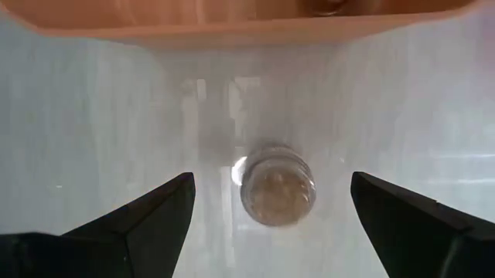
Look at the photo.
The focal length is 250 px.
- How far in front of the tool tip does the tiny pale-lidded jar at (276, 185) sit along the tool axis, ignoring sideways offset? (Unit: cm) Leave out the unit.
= 3.3
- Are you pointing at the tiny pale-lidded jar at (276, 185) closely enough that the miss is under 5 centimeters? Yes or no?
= yes
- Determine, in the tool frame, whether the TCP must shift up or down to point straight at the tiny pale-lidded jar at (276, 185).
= down
